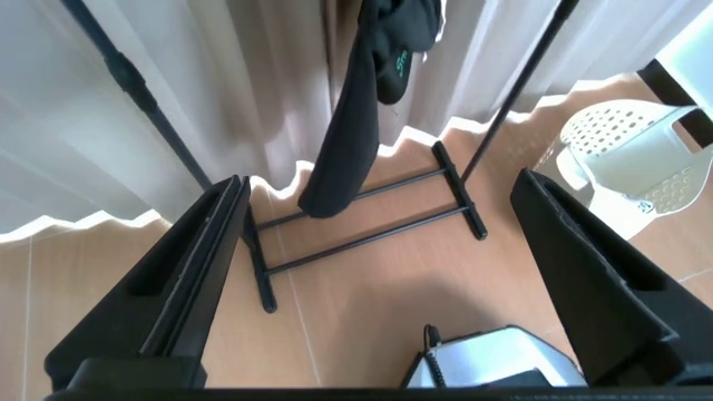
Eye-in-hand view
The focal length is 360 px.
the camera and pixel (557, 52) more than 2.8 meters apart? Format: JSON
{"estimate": false}

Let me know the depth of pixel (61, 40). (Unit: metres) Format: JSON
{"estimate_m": 0.67}

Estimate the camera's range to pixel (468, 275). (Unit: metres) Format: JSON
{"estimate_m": 1.23}

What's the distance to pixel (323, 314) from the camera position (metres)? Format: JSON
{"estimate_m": 1.18}

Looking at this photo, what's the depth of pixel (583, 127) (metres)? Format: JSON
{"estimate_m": 1.22}

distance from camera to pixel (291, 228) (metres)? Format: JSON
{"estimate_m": 1.30}

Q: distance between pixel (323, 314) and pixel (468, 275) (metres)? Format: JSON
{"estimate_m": 0.50}

